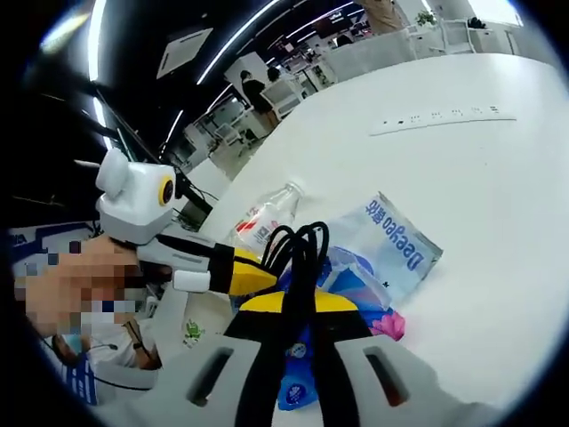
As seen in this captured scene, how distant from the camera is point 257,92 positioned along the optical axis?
2.805 m

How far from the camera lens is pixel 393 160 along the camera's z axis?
0.753ft

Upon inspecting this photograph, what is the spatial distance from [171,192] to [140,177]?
4.2cm

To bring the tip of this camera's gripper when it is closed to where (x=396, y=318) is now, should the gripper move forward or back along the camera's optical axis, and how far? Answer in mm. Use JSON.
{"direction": "back", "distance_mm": 32}

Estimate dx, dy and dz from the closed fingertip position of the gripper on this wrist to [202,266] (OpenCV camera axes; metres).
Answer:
(-0.085, -0.008, 0.004)

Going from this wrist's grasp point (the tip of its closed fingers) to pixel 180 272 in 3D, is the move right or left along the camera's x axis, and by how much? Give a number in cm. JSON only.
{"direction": "left", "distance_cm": 9.7}

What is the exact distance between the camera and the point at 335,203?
24.5cm

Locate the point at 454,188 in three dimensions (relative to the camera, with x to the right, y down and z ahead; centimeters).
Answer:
(17.1, -2.1, 14.5)

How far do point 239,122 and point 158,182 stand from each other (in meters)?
4.631

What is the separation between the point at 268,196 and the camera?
25.3cm

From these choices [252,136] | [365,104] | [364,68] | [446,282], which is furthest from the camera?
[252,136]

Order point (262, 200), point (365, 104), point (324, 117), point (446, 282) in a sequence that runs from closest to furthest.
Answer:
1. point (446, 282)
2. point (262, 200)
3. point (365, 104)
4. point (324, 117)

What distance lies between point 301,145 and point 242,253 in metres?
0.341

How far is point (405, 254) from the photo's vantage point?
13.0cm

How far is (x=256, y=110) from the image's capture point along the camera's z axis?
3.129 metres

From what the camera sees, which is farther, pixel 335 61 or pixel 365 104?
pixel 335 61

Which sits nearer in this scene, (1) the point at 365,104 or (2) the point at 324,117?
(1) the point at 365,104

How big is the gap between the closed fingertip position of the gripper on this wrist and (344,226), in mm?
87

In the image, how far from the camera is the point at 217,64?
3.613 m

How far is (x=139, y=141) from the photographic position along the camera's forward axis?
17.53 inches

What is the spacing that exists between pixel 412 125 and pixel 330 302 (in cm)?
30.4

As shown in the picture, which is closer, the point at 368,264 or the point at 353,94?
the point at 368,264

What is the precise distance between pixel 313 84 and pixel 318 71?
187.5cm

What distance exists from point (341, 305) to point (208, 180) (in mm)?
2036

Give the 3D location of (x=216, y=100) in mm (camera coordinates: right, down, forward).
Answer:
(-2120, -2915, 4200)

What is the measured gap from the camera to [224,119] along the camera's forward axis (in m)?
4.472

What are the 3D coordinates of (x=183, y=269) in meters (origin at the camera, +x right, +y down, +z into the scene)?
(-0.085, 0.047, 0.121)
